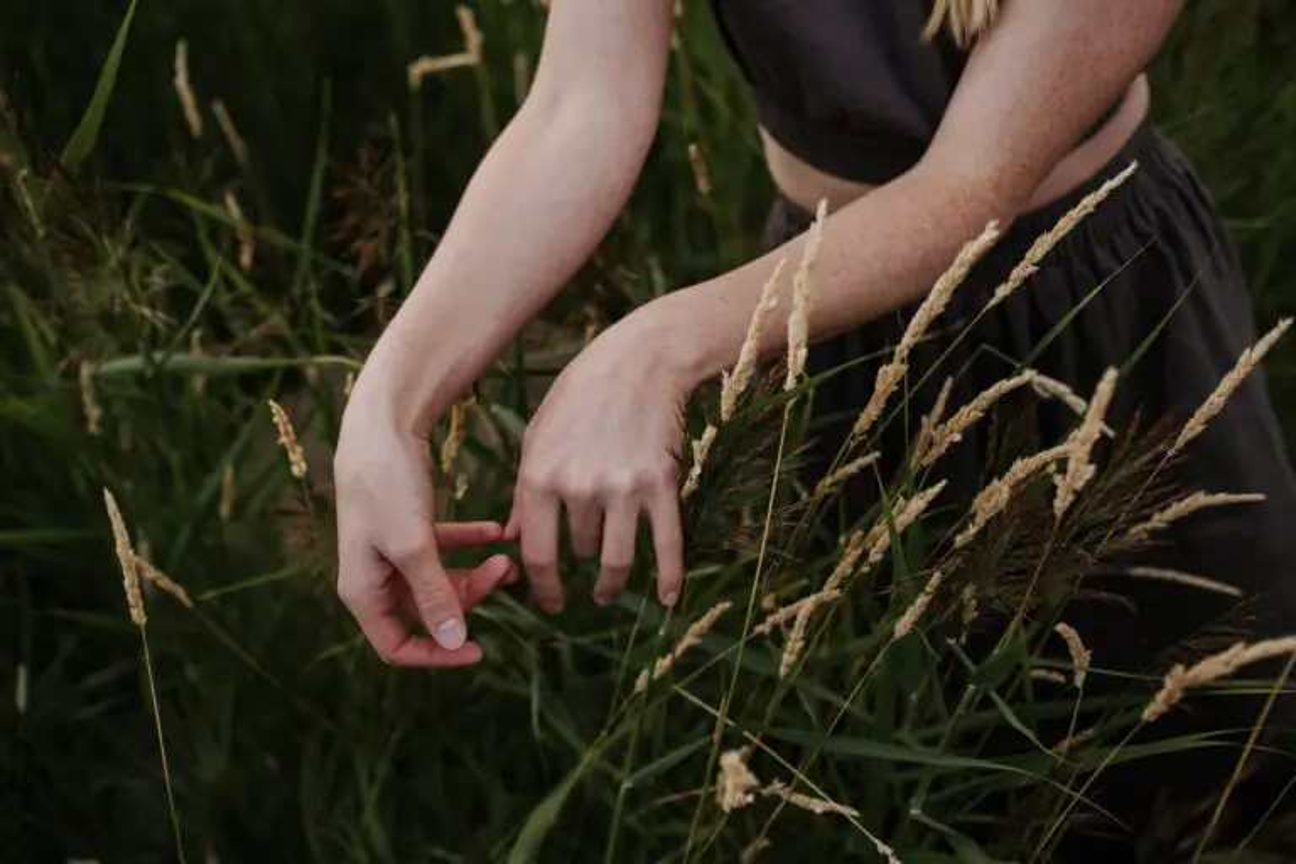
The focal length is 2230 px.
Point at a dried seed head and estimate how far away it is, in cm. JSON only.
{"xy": [922, 326], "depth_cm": 110.3}
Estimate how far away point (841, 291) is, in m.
1.215
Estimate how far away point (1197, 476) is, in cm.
156.3
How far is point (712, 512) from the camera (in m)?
1.190
